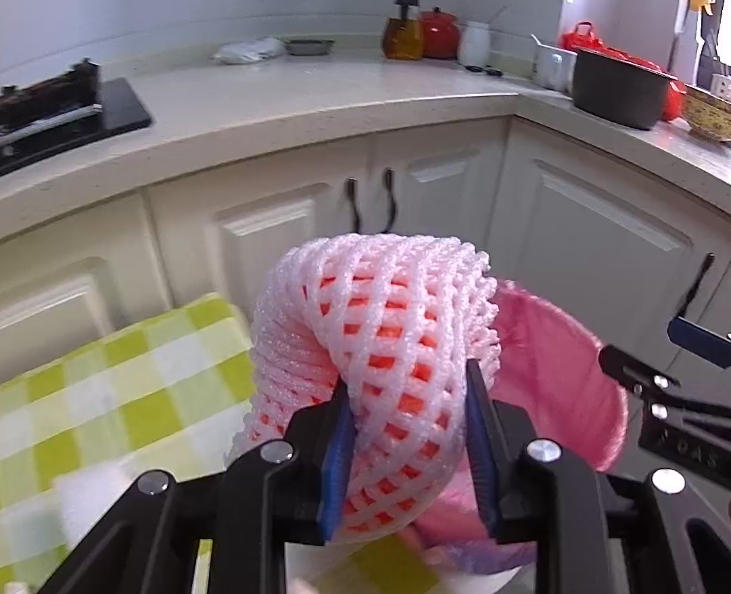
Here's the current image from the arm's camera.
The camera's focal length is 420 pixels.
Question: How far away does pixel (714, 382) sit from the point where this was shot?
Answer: 49.1 cm

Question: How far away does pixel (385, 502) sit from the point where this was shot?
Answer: 11.3 cm

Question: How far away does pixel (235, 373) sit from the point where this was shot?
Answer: 39.8 cm

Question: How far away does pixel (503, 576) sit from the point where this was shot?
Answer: 36.1 cm

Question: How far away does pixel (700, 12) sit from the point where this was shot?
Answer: 60.0 cm

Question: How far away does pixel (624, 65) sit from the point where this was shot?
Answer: 45.6 cm

